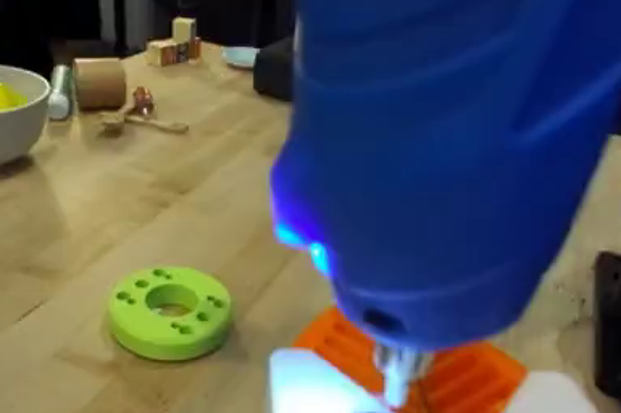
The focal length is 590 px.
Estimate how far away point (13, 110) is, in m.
0.55
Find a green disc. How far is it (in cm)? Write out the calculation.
Pixel: (170, 305)
Opposite edges: (110, 314), (231, 314)
Size in the image = 231 - 110 = 121 px
Actual size ≈ 8.3 cm
Depth = focal length · actual size / size in the image = 590 · 8.3 / 121 = 40.5 cm
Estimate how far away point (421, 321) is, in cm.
9.0
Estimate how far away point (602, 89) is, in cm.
6.8
